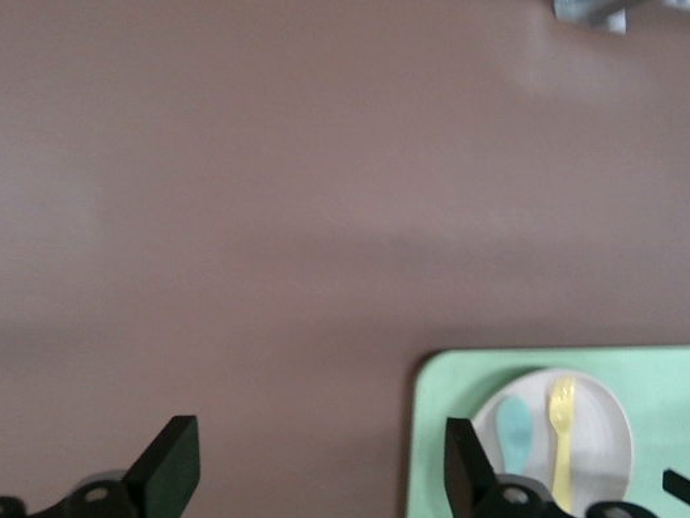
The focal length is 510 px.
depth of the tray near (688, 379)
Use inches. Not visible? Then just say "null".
21.4 inches

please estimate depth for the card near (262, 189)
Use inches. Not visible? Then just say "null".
null

